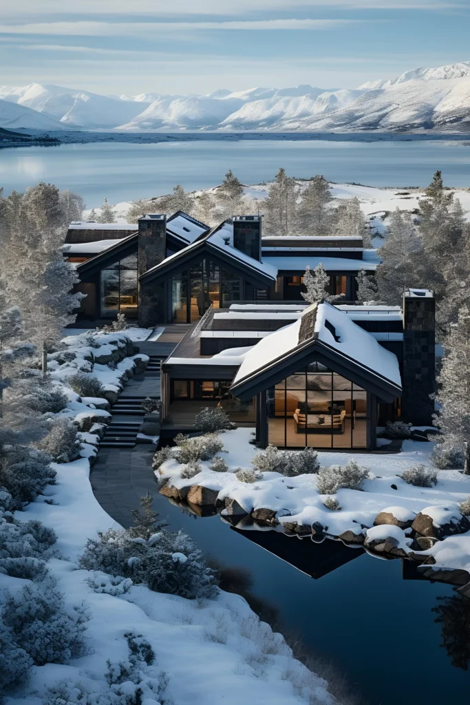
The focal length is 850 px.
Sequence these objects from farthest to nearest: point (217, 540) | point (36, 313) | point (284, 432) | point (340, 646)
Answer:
point (36, 313)
point (284, 432)
point (217, 540)
point (340, 646)

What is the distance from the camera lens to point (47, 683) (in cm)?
1439

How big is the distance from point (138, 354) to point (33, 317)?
6.48 m

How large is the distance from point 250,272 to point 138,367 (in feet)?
33.4

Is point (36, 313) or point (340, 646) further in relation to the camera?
point (36, 313)

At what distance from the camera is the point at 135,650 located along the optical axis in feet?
52.4

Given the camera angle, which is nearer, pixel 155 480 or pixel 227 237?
pixel 155 480

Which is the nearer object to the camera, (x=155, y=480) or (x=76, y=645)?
(x=76, y=645)

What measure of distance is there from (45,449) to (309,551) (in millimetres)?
10409

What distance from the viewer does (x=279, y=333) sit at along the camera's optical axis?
3309 cm

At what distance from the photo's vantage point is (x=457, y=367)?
1067 inches

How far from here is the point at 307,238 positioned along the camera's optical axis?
5750 cm

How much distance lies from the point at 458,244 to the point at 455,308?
12984 millimetres

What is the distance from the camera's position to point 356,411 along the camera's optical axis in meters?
29.9

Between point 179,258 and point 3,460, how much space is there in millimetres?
22589

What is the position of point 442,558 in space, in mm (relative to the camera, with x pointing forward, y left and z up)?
(23016, -5627, -5580)

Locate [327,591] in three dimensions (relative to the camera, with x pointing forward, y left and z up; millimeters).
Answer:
(21672, -2359, -6117)

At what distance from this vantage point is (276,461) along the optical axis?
90.7ft

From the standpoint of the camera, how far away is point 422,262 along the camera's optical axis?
2013 inches

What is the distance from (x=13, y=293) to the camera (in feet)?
120

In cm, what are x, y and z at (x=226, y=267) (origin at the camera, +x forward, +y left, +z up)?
(4703, 50, 472)

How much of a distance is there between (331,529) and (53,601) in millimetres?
9979

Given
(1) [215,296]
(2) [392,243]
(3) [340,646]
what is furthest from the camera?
(2) [392,243]
